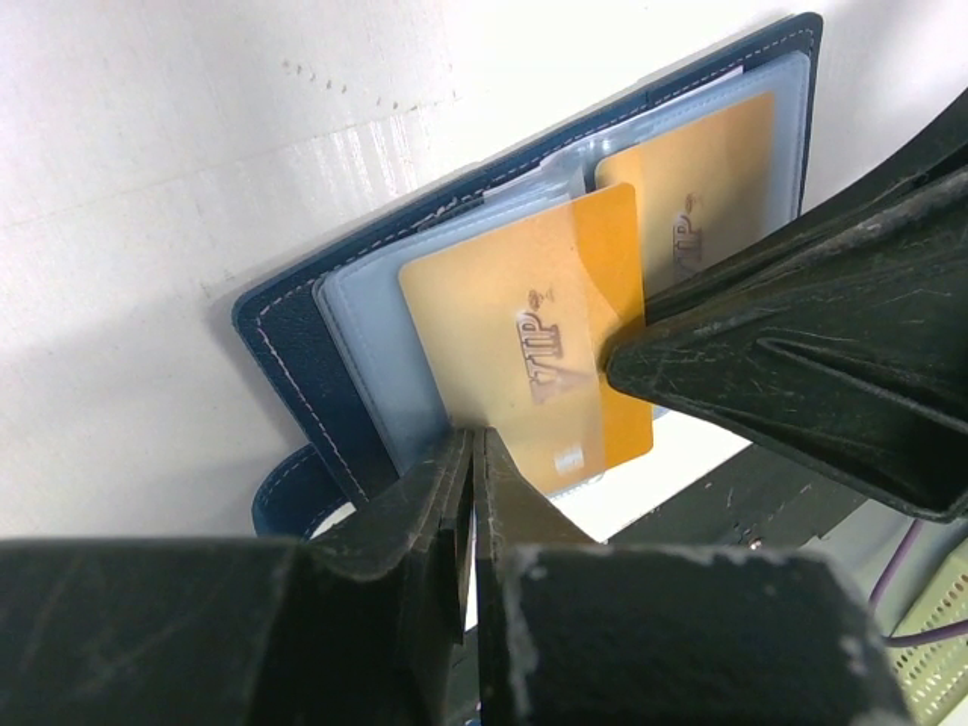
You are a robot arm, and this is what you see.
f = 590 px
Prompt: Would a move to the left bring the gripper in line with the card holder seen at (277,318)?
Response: Yes.

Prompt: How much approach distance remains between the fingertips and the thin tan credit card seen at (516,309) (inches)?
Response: 0.5in.

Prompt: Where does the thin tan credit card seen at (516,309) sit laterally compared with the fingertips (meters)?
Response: Right by 0.011m.

